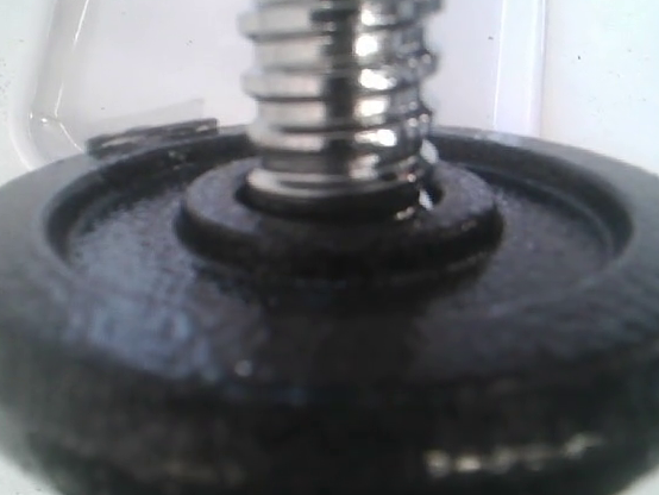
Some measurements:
> Give me the range from the camera to pixel (137, 86). I need it in meters. Number only.
0.230
> Which of pixel (584, 13) and pixel (2, 489) is the camera farther from?
pixel (584, 13)
> Taking depth into account, what's the distance between pixel (584, 13) and pixel (614, 126), in meters? Number only.
0.051
> Let me know the depth of pixel (104, 117). I need it in meters. Number only.
0.226
